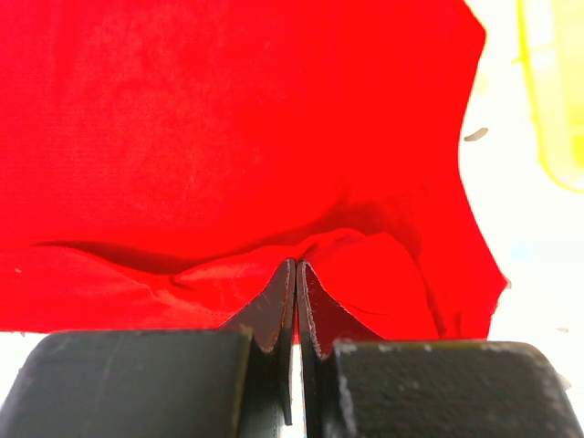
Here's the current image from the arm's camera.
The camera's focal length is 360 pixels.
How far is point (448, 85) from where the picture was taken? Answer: 20.6 centimeters
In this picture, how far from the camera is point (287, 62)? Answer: 23.1 centimeters
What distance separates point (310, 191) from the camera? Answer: 25.3 centimeters
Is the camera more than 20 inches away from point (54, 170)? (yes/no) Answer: no
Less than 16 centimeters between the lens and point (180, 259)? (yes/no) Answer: no
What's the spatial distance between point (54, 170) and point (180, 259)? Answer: 14.5 centimeters
